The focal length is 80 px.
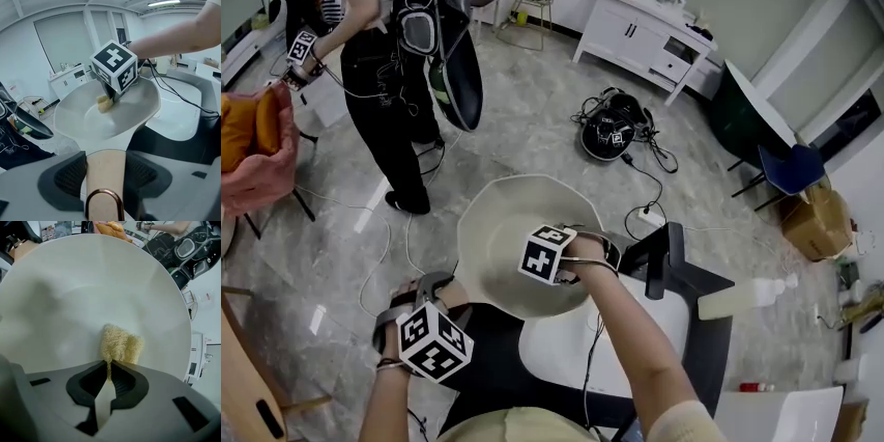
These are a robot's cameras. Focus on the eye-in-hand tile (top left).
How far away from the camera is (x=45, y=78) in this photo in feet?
6.083

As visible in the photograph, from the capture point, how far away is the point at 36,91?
1793 millimetres

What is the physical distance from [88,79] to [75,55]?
93.7 centimetres

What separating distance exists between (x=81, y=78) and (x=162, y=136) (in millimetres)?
2348

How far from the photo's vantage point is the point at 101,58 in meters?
0.130

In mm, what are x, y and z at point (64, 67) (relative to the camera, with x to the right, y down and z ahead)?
(-1332, -1290, 2013)

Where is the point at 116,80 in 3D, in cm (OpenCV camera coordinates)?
(1.0, -5.3, 13.8)

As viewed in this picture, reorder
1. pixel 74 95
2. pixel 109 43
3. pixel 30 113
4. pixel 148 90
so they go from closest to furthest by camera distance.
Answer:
pixel 109 43
pixel 148 90
pixel 74 95
pixel 30 113

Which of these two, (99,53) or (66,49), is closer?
(99,53)

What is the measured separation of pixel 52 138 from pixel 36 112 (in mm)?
1321

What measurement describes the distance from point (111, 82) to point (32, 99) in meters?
2.801

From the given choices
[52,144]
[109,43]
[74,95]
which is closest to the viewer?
[109,43]

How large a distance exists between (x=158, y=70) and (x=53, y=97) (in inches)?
108.02

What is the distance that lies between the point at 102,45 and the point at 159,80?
317.0cm

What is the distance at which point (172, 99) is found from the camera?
329mm

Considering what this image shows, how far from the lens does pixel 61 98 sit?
1935 mm

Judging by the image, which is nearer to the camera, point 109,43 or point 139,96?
point 109,43

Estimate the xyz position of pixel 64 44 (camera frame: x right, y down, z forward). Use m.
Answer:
(-1.373, -2.027, 1.843)

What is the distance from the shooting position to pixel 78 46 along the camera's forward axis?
2.126 meters

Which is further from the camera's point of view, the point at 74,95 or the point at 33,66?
the point at 33,66

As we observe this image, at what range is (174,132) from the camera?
21.1cm

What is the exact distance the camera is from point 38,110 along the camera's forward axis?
1979 millimetres

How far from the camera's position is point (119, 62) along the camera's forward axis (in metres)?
0.128
